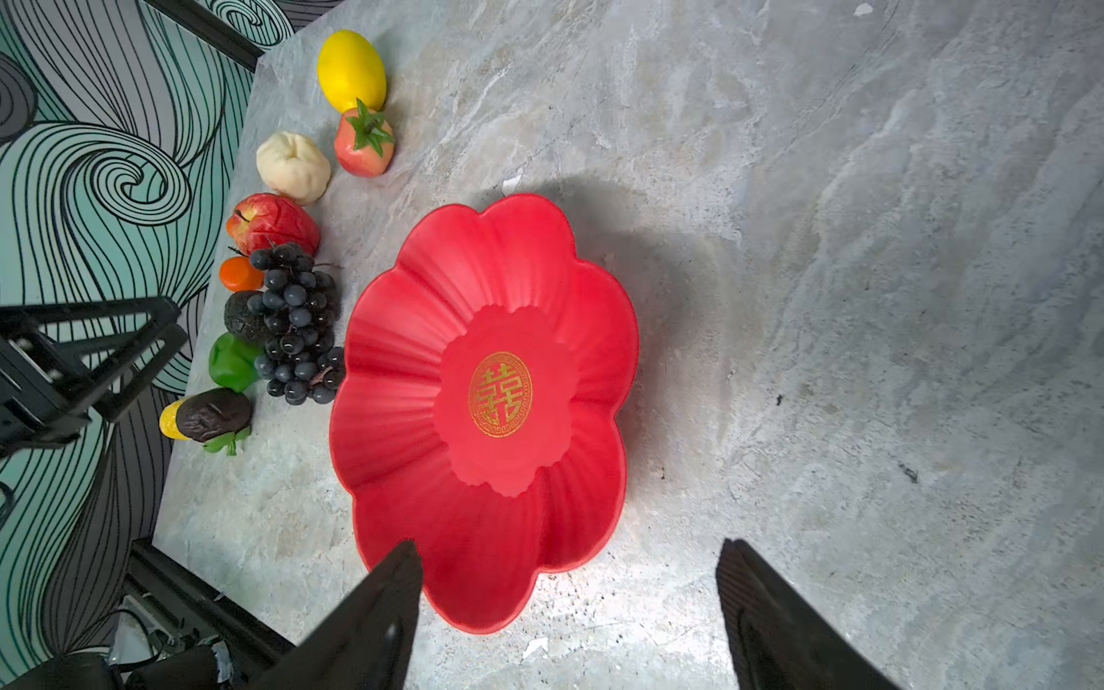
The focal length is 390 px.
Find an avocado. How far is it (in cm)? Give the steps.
Location: (243, 322)
Edge pixels: (239, 291), (251, 343)
Size in pixels = sqrt((251 - 239)^2 + (343 - 291)^2) = 53 px
Physical size: about 5.4 cm
Distance = focal length * physical size / size in pixels = 390 * 5.4 / 53 = 39.7 cm
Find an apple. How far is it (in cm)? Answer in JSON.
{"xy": [270, 221], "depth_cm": 40.7}
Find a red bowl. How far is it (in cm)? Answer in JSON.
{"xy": [492, 341], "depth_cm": 30.4}
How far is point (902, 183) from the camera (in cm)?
20.4
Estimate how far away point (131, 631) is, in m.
0.478
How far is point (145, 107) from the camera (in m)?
0.567
